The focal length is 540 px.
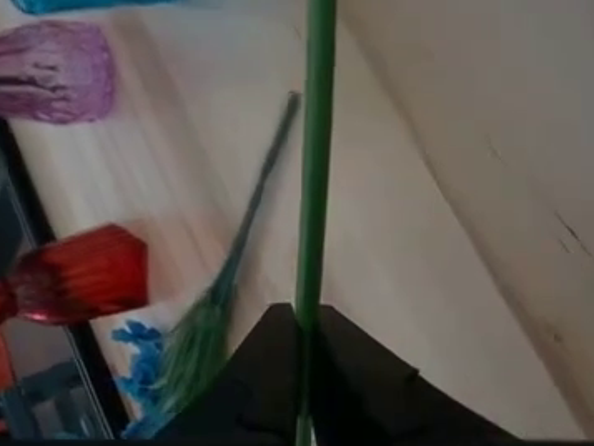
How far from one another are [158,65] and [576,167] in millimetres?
232

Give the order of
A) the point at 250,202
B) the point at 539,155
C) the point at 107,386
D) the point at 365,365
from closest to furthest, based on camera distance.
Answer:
the point at 365,365 < the point at 539,155 < the point at 250,202 < the point at 107,386

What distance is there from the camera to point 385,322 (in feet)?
0.755

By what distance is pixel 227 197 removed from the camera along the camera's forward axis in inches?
11.52

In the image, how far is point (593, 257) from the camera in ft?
0.542

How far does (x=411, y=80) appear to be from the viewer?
0.196m

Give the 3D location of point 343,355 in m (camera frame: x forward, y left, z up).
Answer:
(0.083, -0.007, -0.020)

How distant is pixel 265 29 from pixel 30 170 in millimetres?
372

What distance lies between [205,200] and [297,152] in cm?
8.4

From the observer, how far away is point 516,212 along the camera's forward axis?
17.9 centimetres

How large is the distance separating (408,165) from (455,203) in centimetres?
2.3

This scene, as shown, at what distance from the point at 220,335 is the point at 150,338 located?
9.4 centimetres

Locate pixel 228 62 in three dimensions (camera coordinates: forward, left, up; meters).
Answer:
(0.266, 0.034, 0.079)

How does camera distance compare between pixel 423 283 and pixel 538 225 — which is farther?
pixel 423 283

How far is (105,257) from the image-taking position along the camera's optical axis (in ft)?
1.202

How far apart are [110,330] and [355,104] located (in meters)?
0.333

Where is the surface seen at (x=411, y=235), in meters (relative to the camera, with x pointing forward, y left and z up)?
(0.211, -0.044, -0.005)

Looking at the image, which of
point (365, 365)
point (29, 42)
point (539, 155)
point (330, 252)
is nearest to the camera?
point (365, 365)

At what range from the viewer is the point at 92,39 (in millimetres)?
346

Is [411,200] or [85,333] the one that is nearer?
[411,200]

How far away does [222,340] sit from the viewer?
0.328 meters

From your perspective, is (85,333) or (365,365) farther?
(85,333)

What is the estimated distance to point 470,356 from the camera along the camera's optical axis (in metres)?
0.204
